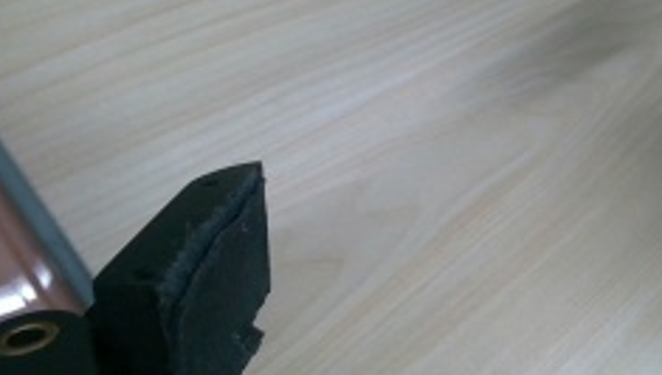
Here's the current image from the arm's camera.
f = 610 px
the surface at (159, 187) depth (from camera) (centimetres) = 24.4
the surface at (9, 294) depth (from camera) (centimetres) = 21.7
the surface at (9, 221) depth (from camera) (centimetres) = 22.6
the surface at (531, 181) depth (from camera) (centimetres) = 27.9
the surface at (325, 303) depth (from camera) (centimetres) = 23.8
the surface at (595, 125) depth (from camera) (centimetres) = 30.0
